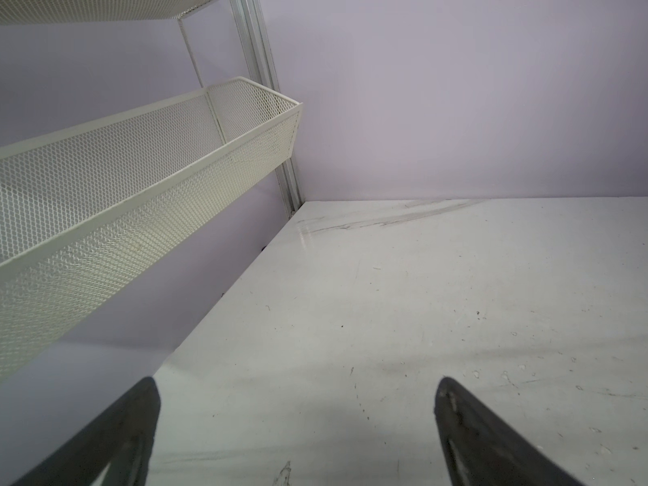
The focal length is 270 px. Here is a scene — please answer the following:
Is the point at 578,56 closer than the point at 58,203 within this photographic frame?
No

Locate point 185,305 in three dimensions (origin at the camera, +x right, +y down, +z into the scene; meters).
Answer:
(-0.195, 0.082, 0.368)

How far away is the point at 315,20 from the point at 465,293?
421mm

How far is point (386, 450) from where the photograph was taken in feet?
0.644

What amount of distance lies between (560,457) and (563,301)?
0.436 feet

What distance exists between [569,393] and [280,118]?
1.017ft

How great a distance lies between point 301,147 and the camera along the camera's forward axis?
1.785ft

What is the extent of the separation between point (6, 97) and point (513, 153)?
56.9cm

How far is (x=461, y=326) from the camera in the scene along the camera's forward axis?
265 mm

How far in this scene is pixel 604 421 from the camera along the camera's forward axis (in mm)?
192

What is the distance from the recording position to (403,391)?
22.7 cm

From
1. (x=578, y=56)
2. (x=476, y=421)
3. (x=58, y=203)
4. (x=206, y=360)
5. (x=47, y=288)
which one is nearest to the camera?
(x=476, y=421)

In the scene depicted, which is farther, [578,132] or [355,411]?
[578,132]

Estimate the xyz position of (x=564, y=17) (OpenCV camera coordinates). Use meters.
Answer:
(0.269, -0.237, 0.330)

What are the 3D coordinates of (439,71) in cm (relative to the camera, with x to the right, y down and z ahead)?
(16.0, -22.5, 39.7)

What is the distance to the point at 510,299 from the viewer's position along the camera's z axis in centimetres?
27.8

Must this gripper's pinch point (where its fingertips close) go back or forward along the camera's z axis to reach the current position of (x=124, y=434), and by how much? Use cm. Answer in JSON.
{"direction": "back", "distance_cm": 2.3}

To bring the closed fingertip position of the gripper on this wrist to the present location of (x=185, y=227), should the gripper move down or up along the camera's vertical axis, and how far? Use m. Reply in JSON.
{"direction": "up", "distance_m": 0.061}

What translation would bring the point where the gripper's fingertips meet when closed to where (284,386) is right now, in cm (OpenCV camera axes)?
(-2.8, 7.2, 15.3)

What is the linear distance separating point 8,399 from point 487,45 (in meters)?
0.623

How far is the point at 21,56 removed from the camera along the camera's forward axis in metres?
0.200

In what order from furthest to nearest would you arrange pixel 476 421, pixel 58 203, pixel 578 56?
pixel 578 56 → pixel 58 203 → pixel 476 421

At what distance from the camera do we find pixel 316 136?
0.521m

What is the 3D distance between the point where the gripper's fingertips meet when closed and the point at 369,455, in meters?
0.141

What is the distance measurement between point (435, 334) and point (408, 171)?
0.995ft

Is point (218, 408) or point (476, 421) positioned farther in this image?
point (218, 408)

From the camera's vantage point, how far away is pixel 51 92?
0.215 meters
